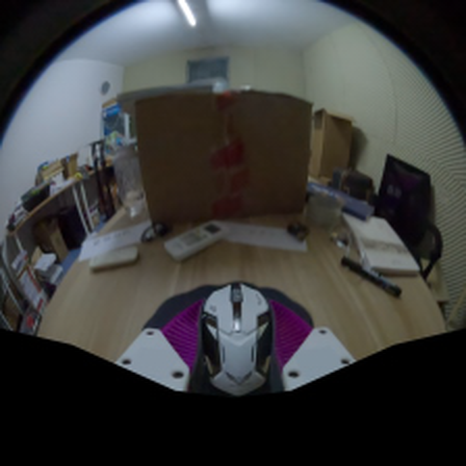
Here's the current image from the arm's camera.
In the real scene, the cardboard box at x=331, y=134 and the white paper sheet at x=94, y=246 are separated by 86.0 inches, point to point.
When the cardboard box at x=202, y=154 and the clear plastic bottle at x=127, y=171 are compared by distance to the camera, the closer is the cardboard box.
